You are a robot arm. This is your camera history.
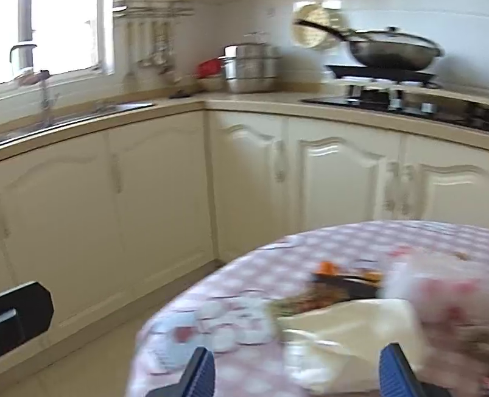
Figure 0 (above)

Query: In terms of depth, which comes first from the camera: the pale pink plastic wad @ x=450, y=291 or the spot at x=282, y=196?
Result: pale pink plastic wad @ x=450, y=291
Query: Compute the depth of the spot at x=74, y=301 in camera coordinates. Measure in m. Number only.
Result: 1.23
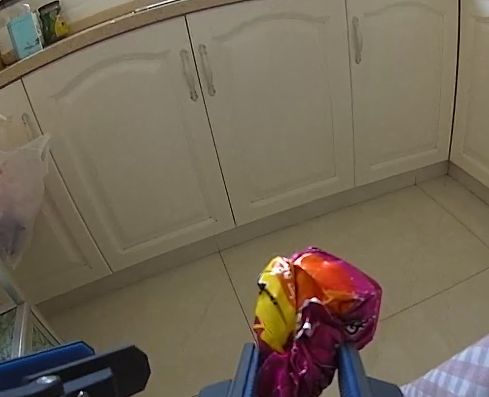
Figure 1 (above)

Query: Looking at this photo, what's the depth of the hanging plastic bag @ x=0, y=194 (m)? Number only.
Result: 0.78
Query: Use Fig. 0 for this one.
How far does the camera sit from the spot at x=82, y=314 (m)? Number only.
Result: 1.26
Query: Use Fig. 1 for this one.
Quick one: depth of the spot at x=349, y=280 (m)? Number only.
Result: 0.12
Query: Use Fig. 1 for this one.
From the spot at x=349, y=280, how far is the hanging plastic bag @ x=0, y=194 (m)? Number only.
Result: 0.92
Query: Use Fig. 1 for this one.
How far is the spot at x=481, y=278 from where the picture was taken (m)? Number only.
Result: 0.93
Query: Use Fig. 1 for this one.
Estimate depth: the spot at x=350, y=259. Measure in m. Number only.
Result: 1.11
